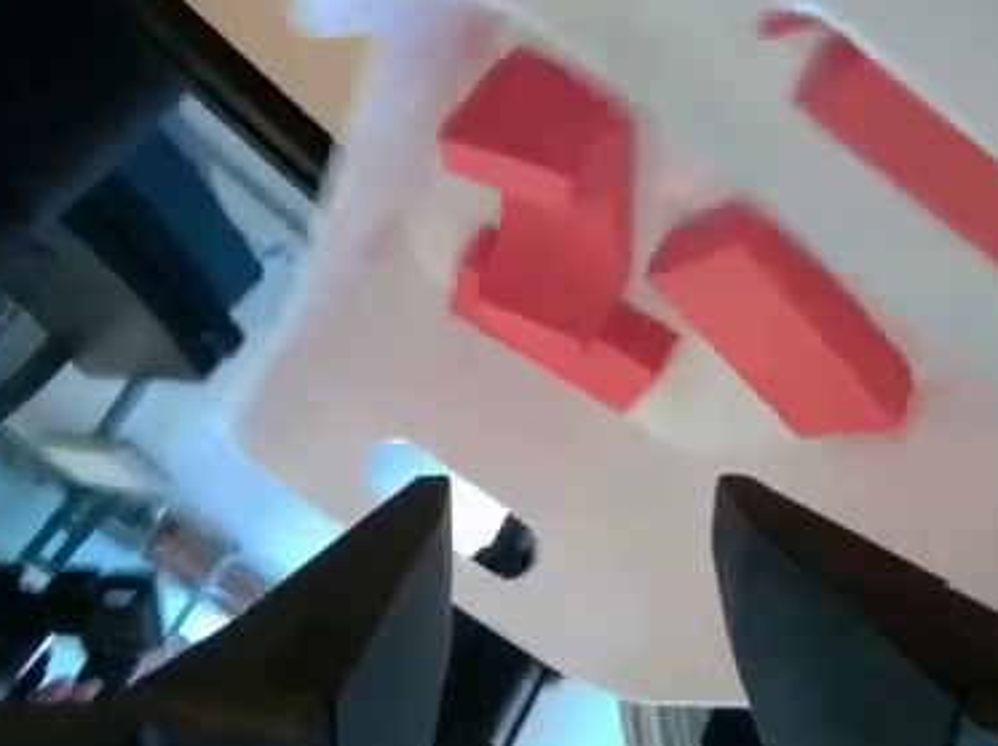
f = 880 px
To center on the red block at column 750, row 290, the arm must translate right.
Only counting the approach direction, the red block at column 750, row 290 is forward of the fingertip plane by 8 cm.
